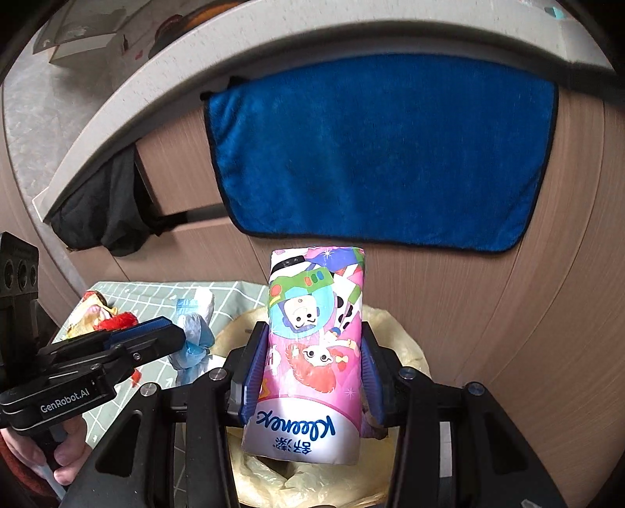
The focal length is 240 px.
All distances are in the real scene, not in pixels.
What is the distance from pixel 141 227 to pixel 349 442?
1.250ft

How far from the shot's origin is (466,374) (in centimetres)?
42.0

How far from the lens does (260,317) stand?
26.4 centimetres

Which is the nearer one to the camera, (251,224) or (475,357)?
(251,224)

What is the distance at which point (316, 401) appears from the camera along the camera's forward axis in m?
0.085

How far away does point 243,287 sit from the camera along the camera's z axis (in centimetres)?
36.6

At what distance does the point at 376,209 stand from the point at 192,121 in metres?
0.231

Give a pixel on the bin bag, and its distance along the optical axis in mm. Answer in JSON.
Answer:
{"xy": [395, 332], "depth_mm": 217}

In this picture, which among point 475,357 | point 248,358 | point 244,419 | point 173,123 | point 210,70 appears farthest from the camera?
point 475,357

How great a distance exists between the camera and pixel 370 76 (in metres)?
0.154

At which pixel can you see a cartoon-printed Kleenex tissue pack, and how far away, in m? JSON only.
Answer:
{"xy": [312, 312], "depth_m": 0.104}

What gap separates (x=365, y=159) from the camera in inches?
8.08

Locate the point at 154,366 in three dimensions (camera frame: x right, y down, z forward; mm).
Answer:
(-222, 144, 266)

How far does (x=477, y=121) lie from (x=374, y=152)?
4.26 inches

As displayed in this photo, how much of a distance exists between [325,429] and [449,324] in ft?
1.070

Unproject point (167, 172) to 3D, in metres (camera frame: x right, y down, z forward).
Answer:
(-0.195, -0.126, 0.268)

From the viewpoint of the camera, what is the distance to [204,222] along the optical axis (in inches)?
12.62

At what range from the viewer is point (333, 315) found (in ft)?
0.337

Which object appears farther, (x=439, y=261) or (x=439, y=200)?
(x=439, y=261)
